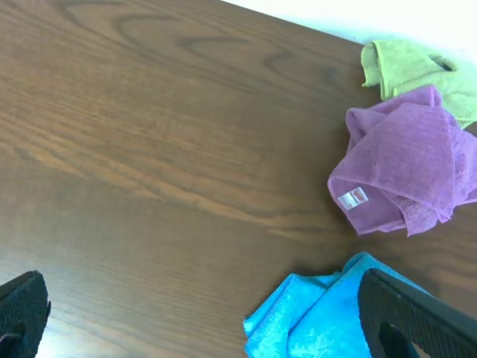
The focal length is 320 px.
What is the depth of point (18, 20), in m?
0.47
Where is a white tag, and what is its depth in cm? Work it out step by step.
Position in the image: (354, 198)
Edge pixels: (341, 204), (364, 192)
Span in pixels = sqrt((364 - 341)**2 + (204 - 192)**2) = 26 px
Real span ~ 3.2 cm
Distance from the camera = focal length * real span / span in pixels = 320 * 3.2 / 26 = 39.4 cm
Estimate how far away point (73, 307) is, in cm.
37.0
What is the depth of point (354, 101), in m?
0.50
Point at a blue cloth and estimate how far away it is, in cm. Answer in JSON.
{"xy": [303, 324], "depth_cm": 34.8}
